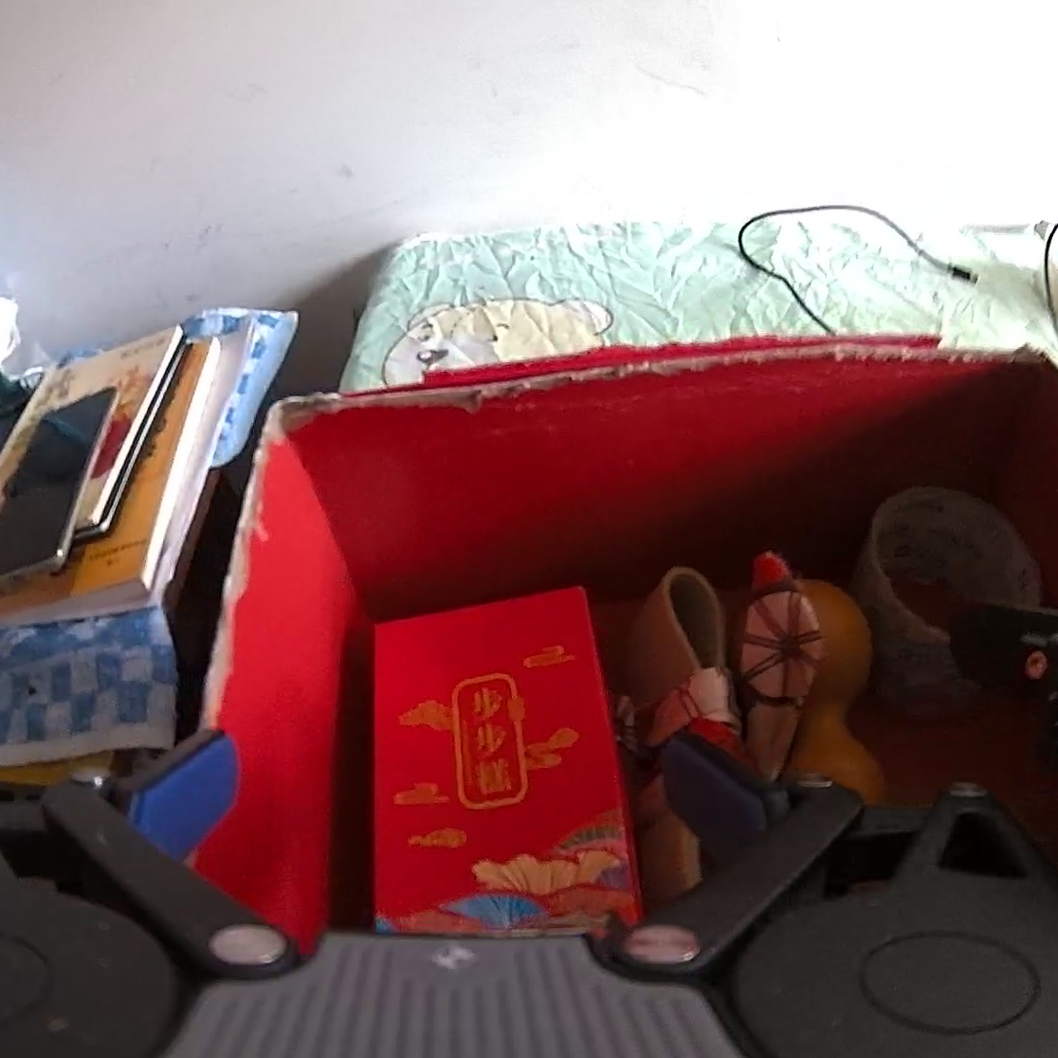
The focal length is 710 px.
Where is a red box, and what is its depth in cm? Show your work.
Location: (501, 821)
Edges: (373, 779), (616, 755)
Apparent size = √((616 - 373)² + (779 - 755)²) = 244 px
Physical size ≈ 7.9 cm
Distance from the camera = focal length × physical size / apparent size = 710 × 7.9 / 244 = 23.0 cm
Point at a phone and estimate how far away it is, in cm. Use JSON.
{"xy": [33, 530], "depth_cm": 36.8}
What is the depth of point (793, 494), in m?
0.252
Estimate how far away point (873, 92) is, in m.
0.421
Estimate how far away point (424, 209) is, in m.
0.558
